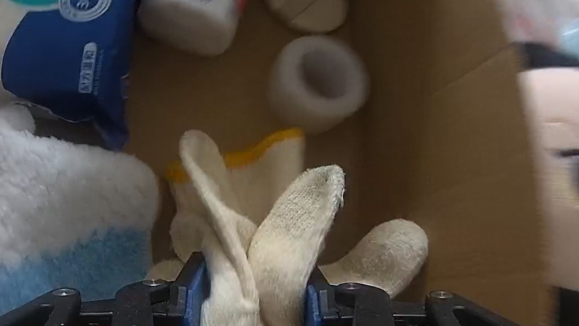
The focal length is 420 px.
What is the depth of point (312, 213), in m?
0.134
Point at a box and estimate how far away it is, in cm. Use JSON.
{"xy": [444, 39], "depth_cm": 16.2}
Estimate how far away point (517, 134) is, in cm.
12.3
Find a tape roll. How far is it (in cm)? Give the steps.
Location: (319, 82)
Endpoints: (289, 42), (340, 123)
Span in pixels = √((340 - 289)² + (123 - 42)²) = 96 px
Actual span ≈ 4.7 cm
Distance from the camera = focal length · actual span / span in pixels = 420 · 4.7 / 96 = 20.6 cm
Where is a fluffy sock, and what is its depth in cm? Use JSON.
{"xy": [32, 225], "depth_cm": 12.3}
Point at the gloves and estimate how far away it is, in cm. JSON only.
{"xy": [280, 225], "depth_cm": 13.3}
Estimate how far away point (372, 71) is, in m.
0.214
